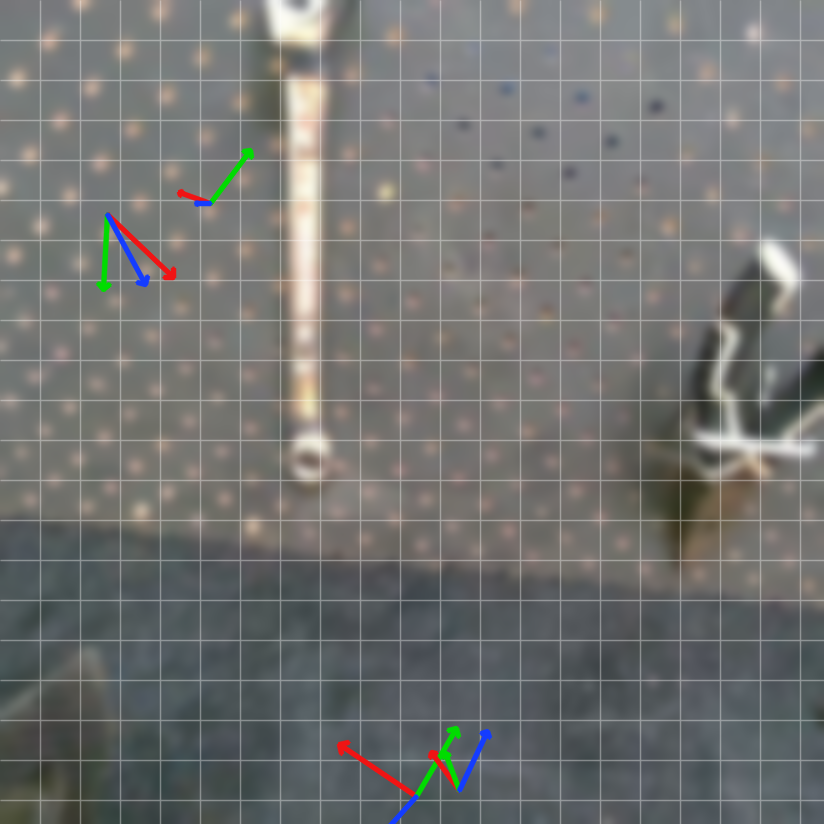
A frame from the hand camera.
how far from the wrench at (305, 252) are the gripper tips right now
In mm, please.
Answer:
211
